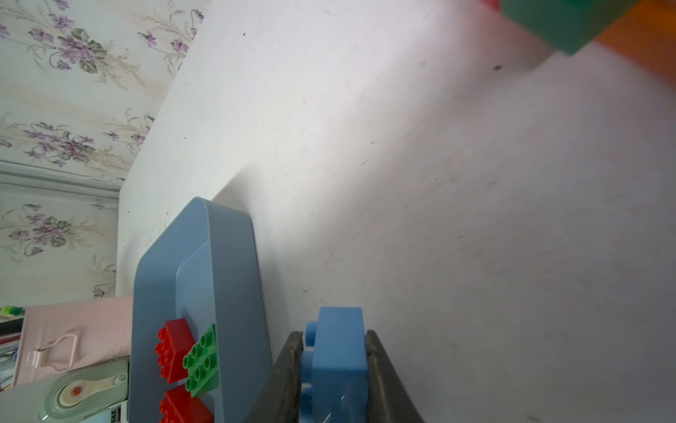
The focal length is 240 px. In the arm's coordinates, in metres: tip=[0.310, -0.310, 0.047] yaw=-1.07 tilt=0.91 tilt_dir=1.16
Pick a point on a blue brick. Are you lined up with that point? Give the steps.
Blue brick: pixel (338, 366)
Spot straight below the gripper: (379, 323)
Gap right in the image: about 0.018 m (measured in the arm's xy plane; from this camera angle, the point appears left of the landing spot)
Gap up in the image: about 0.002 m
Image right, in the arm's axes = (cos(yaw), sin(yaw)) = (cos(-1.07), sin(-1.07)) = (0.480, -0.877)
Image up, in the arm's axes = (-sin(yaw), cos(yaw)) = (0.877, 0.480)
Move = gap right * image right + gap up * image up = 0.018 * (0.480, -0.877) + 0.002 * (0.877, 0.480) = (0.010, -0.015) m
Target = tip + move = (0.310, -0.310) + (0.010, -0.015) = (0.320, -0.325) m
Length of the move = sqrt(0.010^2 + (-0.015)^2) = 0.018 m
Lined up (within 0.02 m)? 0.018 < 0.02, so yes
